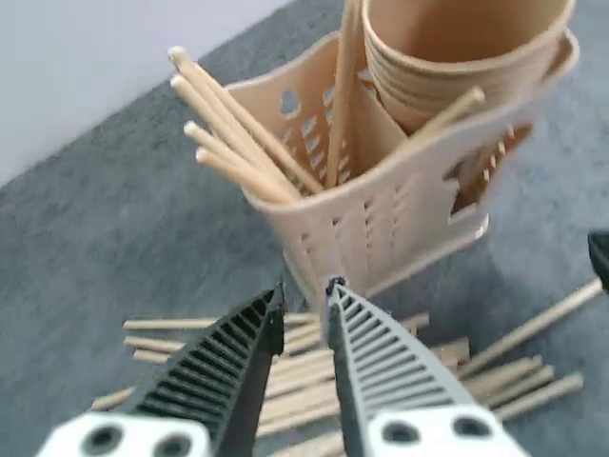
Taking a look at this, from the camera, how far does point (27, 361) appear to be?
1.056 ft

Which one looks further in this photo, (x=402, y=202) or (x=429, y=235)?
(x=429, y=235)

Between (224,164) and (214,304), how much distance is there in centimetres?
18.6

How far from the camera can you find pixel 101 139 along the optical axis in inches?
16.90

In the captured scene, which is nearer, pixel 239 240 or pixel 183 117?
pixel 239 240

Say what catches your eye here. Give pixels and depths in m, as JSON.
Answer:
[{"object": "paper cups", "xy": [457, 49], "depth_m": 0.211}, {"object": "stowed chopsticks", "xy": [239, 133], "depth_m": 0.178}]

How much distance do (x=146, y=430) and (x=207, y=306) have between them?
0.25m

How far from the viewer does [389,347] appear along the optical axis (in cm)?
9.9

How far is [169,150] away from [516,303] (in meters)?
0.32

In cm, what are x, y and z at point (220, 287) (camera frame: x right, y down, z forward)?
(-6.3, 4.5, 32.4)

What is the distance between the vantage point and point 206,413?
8.3cm

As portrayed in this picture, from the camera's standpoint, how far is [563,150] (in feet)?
1.08

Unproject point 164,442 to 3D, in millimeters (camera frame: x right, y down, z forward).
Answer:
(-23, 35, 71)

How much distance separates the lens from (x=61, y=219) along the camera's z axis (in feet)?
1.26

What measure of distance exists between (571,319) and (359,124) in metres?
0.18

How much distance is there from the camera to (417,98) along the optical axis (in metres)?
0.17

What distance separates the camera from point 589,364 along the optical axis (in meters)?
0.26

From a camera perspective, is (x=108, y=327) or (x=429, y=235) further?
(x=108, y=327)
